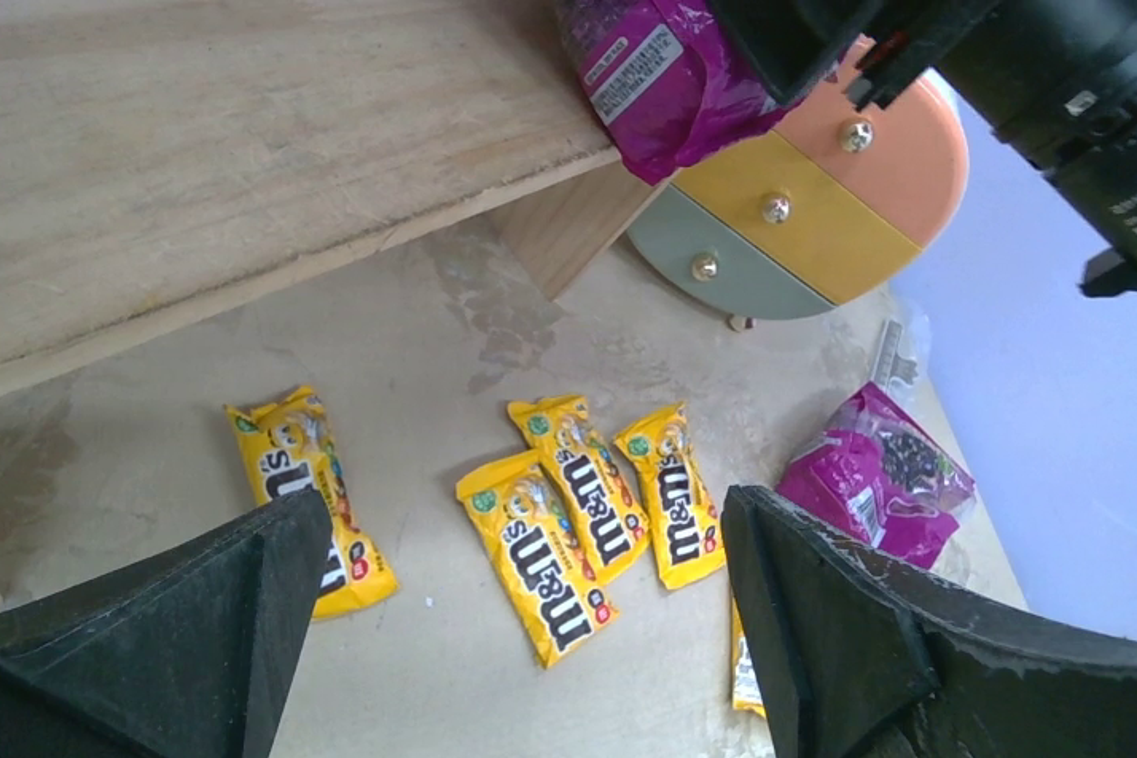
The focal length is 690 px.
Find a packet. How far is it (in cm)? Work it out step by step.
Position in the image: (508, 494)
Edge pixels: (492, 463), (582, 642)
Size in pixels = sqrt((582 - 492)^2 + (642 - 463)^2) = 200 px
True size ≈ 12.1 cm
Depth = focal length * true size / size in pixels = 690 * 12.1 / 200 = 41.7 cm
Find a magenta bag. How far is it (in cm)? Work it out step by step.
Position in the image: (873, 478)
Edge pixels: (820, 434), (957, 528)
Size in pixels = sqrt((957 - 820)^2 + (528 - 434)^2) = 166 px
True size ≈ 13.4 cm
Depth = focal length * true size / size in pixels = 690 * 13.4 / 166 = 55.7 cm
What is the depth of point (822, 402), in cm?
65.2
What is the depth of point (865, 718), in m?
0.085
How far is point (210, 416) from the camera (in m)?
0.373
